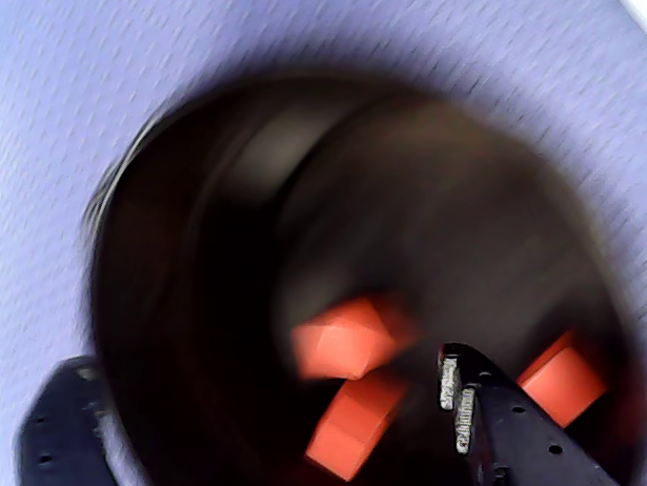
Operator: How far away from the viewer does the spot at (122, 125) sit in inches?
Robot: 12.0
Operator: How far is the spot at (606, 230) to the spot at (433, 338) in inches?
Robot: 3.4
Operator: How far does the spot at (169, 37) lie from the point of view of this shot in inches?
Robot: 10.9
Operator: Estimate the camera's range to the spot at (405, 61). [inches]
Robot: 8.6
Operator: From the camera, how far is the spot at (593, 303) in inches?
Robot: 8.1
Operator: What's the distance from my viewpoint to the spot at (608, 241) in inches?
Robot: 7.7
